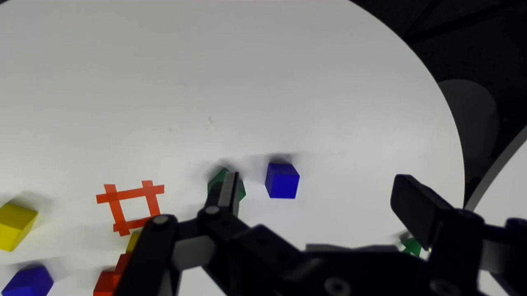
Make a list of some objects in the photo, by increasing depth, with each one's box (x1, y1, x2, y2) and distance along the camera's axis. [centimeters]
- red block: [113, 253, 131, 287], 48.5 cm
- blue cube: [265, 163, 300, 199], 50.6 cm
- yellow cube: [126, 231, 140, 253], 53.3 cm
- green block: [401, 238, 422, 257], 66.1 cm

